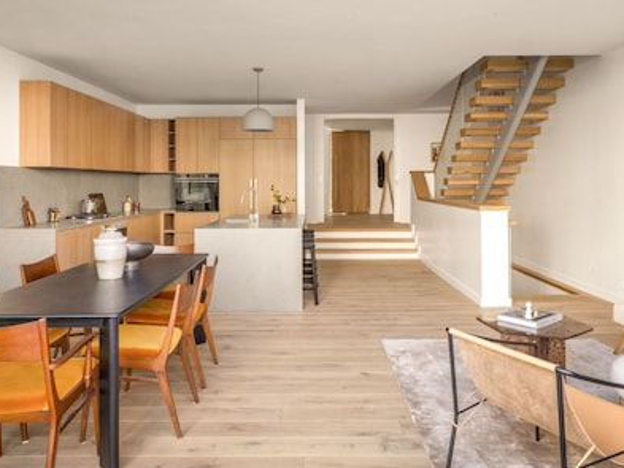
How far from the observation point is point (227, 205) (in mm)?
9575

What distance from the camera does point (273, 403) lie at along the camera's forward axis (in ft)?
11.1

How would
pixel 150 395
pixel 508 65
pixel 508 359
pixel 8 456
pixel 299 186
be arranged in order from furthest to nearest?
pixel 299 186, pixel 508 65, pixel 150 395, pixel 8 456, pixel 508 359

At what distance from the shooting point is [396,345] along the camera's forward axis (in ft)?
15.1

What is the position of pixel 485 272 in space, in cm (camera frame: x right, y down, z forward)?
(180, 40, 618)

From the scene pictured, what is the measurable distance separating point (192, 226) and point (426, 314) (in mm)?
4801

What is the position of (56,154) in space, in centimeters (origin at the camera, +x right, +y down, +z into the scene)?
(-268, -83, 625)

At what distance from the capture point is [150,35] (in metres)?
5.49

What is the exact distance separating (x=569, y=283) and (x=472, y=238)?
1707mm

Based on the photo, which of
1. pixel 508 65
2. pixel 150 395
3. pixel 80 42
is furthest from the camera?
pixel 508 65

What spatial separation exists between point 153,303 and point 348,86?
5256 millimetres

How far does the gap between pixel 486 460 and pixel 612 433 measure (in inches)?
28.0

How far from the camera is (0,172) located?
227 inches

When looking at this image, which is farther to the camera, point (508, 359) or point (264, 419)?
point (264, 419)

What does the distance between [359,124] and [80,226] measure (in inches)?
317

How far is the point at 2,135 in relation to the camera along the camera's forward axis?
578 cm

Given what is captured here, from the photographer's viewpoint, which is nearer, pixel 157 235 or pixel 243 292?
pixel 243 292

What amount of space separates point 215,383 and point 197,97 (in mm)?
6250

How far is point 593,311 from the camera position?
582 centimetres

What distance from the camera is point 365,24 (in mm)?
5150

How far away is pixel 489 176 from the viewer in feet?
26.6

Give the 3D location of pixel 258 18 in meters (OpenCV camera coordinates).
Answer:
(-0.45, -1.77, 4.97)
